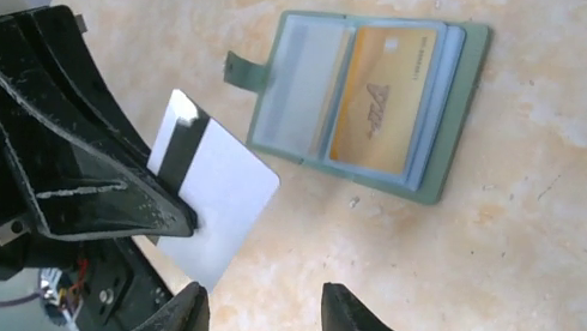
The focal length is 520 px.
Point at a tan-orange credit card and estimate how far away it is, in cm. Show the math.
Position in the image: (391, 54)
Opposite edges: (365, 167), (397, 28)
Span in the image = sqrt((397 - 365)**2 + (167 - 28)**2) = 143 px
Actual span ~ 8.5 cm
Distance = focal length * actual span / span in the image = 520 * 8.5 / 143 = 30.9 cm
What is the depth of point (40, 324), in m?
0.58
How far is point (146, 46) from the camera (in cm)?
49.7
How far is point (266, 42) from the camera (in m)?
0.40
